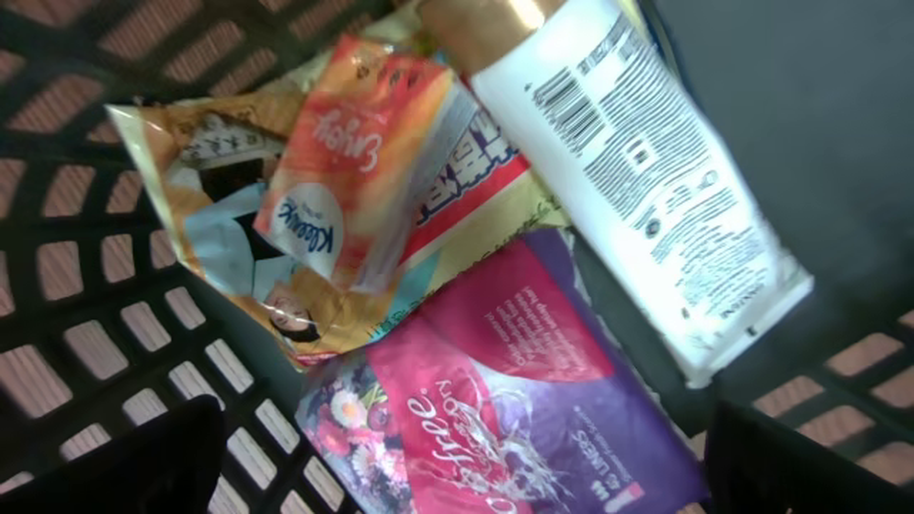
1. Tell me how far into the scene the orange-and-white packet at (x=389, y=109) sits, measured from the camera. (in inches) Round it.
Approximately 6 in
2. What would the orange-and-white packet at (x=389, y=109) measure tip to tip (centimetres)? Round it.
Approximately 7 cm
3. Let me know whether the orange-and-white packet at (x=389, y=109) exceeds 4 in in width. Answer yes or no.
No
